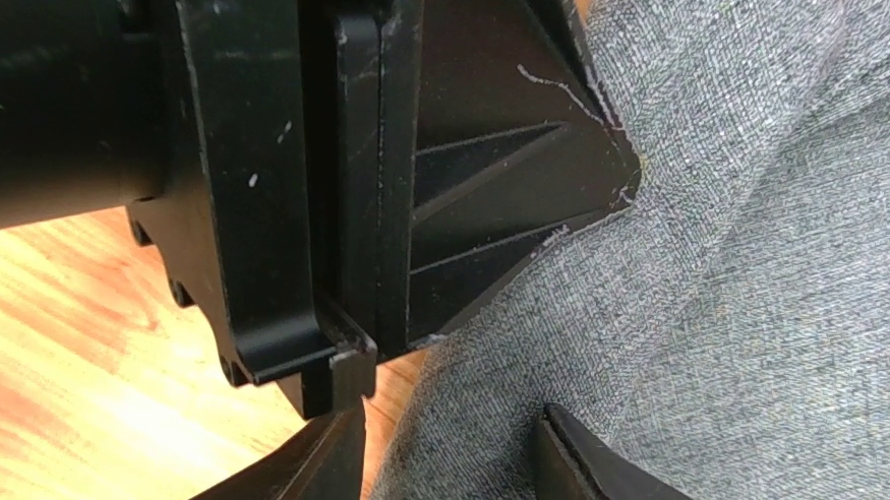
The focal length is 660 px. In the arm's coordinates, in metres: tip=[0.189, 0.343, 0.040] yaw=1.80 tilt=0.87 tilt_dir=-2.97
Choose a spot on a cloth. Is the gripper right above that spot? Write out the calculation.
Cloth: at (814, 332)
Where the gripper would land: (442, 416)
Offset right in the picture ≈ 0.105 m
Offset up in the picture ≈ 0.019 m
Picture right, in the arm's axes = (cos(yaw), sin(yaw)) = (cos(1.80), sin(1.80)) = (-0.227, 0.974)
Picture up, in the arm's axes = (-sin(yaw), cos(yaw)) = (-0.974, -0.227)
Move = offset right · picture right + offset up · picture up = 0.105 · (-0.227, 0.974) + 0.019 · (-0.974, -0.227) = (-0.042, 0.098) m
Target = tip + move = (0.189, 0.343) + (-0.042, 0.098) = (0.147, 0.441) m
Length of the move = √((-0.042)² + 0.098²) = 0.107 m
Lined up (within 0.02 m)? 0.107 ≥ 0.02, so no
